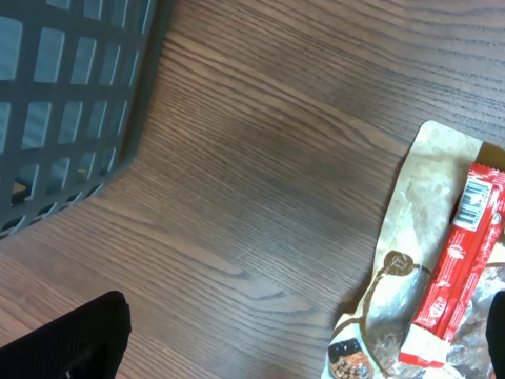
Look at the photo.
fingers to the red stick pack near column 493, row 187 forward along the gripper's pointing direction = 12 cm
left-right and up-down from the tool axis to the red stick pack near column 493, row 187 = right 12 cm; down 2 cm
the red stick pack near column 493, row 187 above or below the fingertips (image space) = above
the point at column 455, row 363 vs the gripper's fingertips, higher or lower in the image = lower
